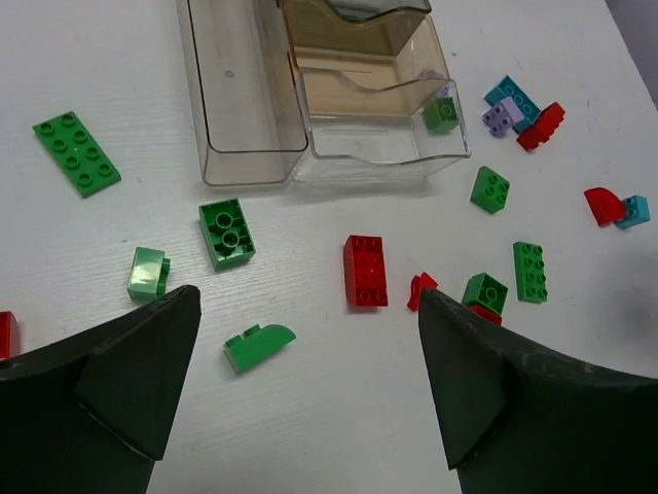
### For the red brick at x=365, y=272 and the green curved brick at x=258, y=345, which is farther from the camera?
red brick

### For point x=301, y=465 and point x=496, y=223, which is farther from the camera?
point x=496, y=223

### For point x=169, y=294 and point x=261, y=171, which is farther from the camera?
point x=261, y=171

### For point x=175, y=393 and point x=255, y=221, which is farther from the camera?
point x=255, y=221

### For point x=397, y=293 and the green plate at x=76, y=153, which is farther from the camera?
point x=397, y=293

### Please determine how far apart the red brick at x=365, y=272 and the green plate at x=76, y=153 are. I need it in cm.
24.8

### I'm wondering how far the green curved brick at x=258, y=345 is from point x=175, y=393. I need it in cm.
16.6

